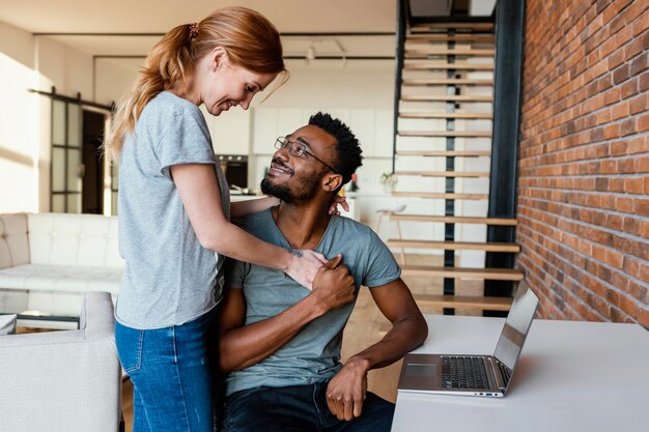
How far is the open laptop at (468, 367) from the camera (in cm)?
137.5
